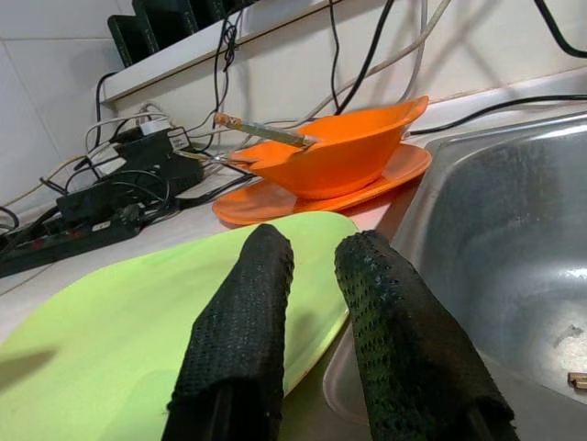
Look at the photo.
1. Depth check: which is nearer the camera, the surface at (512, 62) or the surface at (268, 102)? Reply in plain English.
Should be the surface at (512, 62).
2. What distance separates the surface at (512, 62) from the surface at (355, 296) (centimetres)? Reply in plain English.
About 48.4 cm.
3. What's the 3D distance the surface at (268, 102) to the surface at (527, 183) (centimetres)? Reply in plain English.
roughly 39.9 cm
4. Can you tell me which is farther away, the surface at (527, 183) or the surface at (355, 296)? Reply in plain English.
I'd go with the surface at (527, 183).
